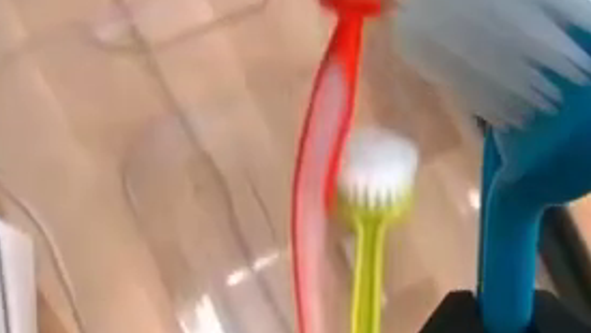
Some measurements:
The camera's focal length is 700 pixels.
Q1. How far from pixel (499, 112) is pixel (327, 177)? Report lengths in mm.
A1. 223

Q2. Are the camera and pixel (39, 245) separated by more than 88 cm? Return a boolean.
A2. False

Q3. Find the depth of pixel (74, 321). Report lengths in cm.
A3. 36.4

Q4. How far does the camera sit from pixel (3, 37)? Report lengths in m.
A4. 0.389

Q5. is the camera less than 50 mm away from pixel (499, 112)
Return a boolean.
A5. False

